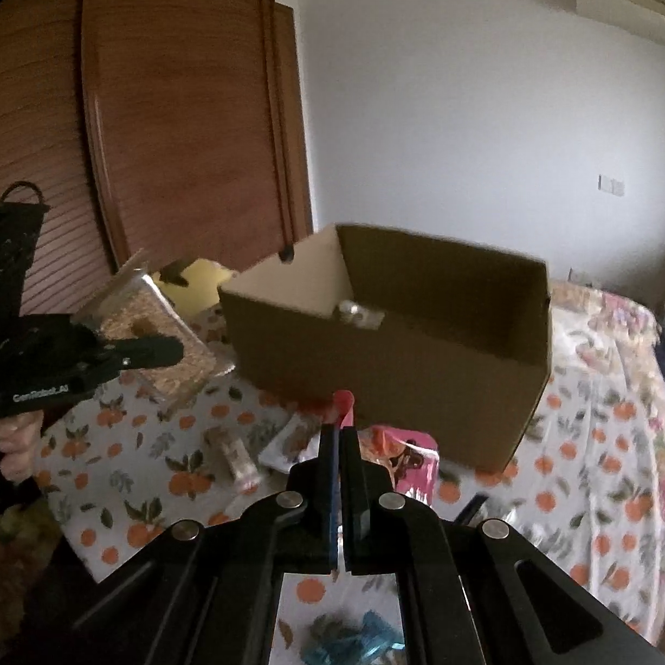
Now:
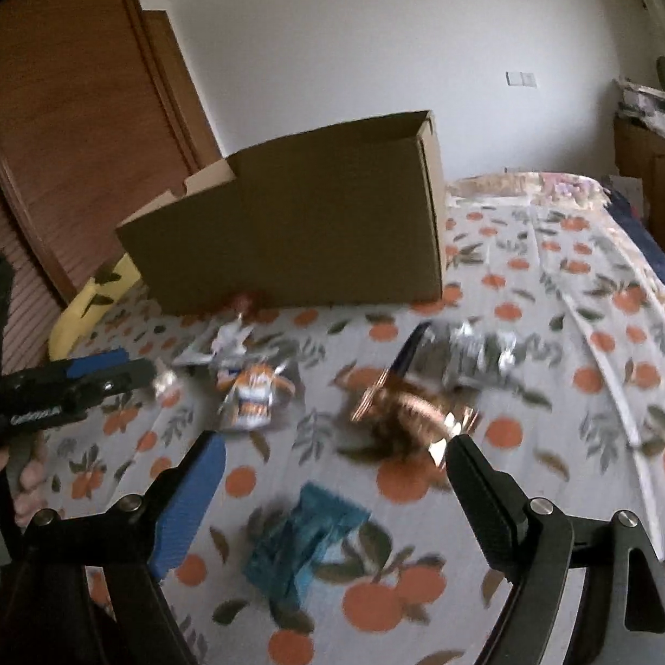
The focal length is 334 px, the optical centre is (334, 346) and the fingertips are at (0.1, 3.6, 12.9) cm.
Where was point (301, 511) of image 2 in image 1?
[365, 633]
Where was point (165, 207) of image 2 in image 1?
[278, 307]
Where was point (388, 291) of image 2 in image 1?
[462, 451]
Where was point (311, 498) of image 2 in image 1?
[372, 623]
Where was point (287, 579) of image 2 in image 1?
out of view
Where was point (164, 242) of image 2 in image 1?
[264, 328]
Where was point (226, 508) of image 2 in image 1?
[296, 607]
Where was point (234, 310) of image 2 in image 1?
[322, 419]
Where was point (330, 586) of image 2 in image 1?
out of view
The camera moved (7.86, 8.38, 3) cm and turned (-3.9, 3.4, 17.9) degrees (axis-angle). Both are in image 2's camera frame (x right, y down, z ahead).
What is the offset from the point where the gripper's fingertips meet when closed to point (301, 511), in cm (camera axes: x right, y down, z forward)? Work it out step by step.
Same point in image 1: (365, 633)
Lens distortion: too large to triangulate
Estimated depth ≈ 13.5 cm
Right of the camera ≈ -1.5 cm
Down from the camera ≈ 7.3 cm
Offset = (right, down, depth) − fingertips = (-1.5, 7.3, 13.5) − (0.1, 3.6, 12.9) = (-1.6, 3.7, 0.6) cm
Between the fingers? no
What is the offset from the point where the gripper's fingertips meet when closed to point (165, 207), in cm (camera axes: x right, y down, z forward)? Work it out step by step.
Same point in image 1: (278, 307)
Lens distortion: too large to triangulate
Estimated depth ≈ 24.0 cm
Right of the camera ≈ -14.4 cm
Down from the camera ≈ -11.8 cm
Offset = (right, down, depth) − fingertips = (-14.4, -11.8, 24.0) − (0.1, 3.6, 12.9) = (-14.5, -15.4, 11.1) cm
Between the fingers? no
